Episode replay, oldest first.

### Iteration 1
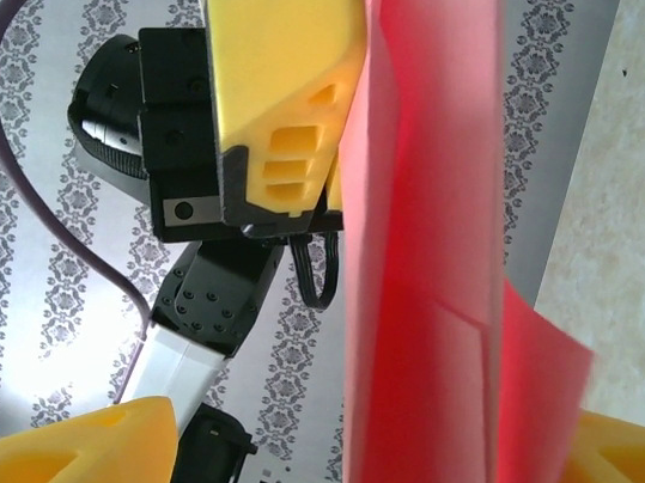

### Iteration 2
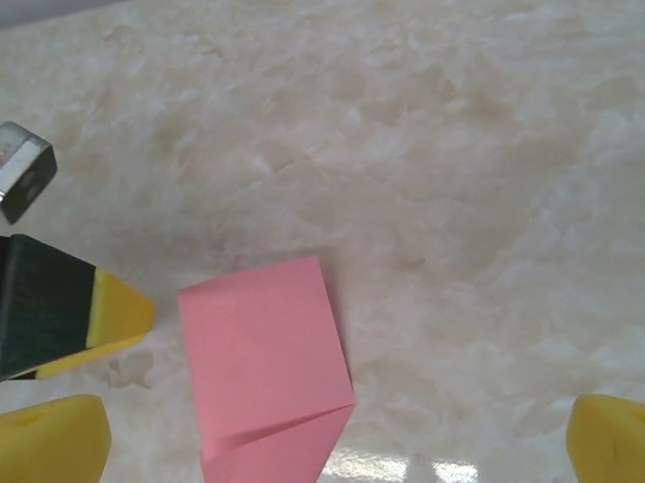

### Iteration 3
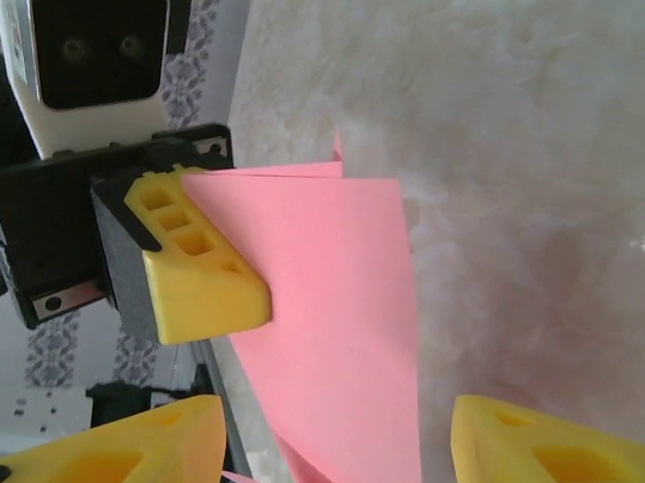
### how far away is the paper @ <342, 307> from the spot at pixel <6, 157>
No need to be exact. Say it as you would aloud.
seventeen centimetres

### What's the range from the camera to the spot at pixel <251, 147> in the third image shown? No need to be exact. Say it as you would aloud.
fifty-five centimetres

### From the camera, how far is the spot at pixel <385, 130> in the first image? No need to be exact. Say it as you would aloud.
seven centimetres

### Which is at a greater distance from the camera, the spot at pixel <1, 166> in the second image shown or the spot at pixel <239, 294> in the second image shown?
the spot at pixel <239, 294> in the second image shown

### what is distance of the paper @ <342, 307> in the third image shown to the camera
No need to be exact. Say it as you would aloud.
eleven centimetres

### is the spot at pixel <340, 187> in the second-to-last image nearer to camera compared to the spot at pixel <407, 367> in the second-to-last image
no

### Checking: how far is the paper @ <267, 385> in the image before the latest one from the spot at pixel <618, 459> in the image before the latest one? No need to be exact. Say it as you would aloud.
twenty-four centimetres

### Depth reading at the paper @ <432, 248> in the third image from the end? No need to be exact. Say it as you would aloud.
seven centimetres

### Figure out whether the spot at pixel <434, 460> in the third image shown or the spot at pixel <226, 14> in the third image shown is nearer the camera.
the spot at pixel <434, 460> in the third image shown

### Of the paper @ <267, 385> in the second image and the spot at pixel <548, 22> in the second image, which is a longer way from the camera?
the spot at pixel <548, 22> in the second image

